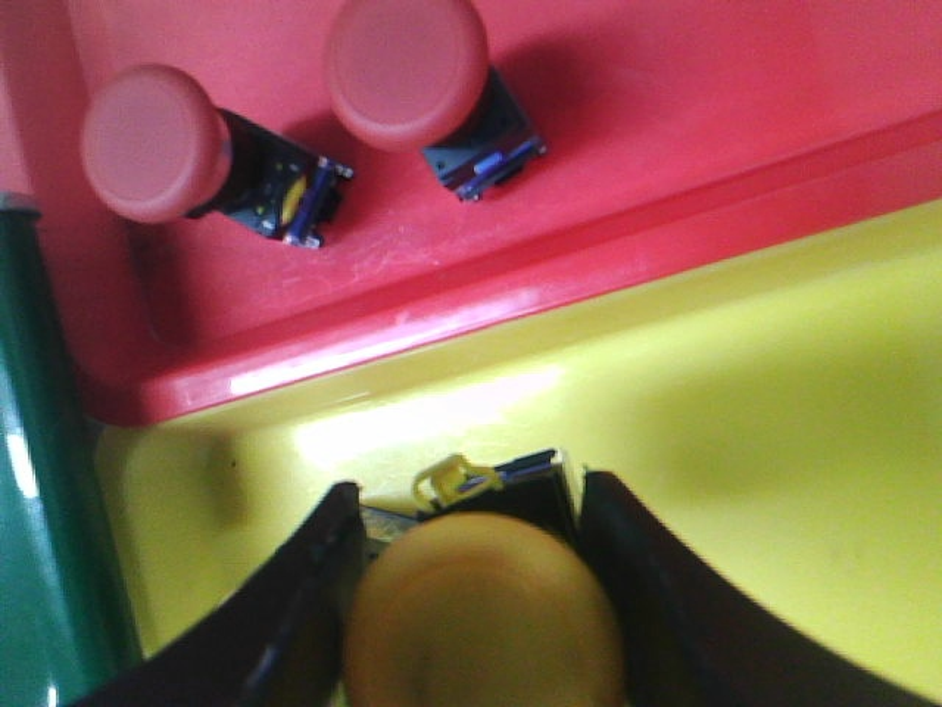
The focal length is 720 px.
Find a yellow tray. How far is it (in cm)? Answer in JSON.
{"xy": [760, 391], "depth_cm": 21.2}
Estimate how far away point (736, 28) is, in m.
0.210
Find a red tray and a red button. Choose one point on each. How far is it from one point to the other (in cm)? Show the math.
Red tray: pixel (714, 131), depth ~ 21.2 cm
Red button: pixel (406, 59), depth ~ 16.0 cm
Difference in the image plane ~ 8.5 cm
Depth difference = 21.2 - 16.0 = 5.2 cm
Distance = sqrt(difference in the image plane**2 + depth difference**2) = sqrt(8.5**2 + 5.2**2) = 10.0 cm
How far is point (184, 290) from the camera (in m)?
0.260
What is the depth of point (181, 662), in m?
0.069
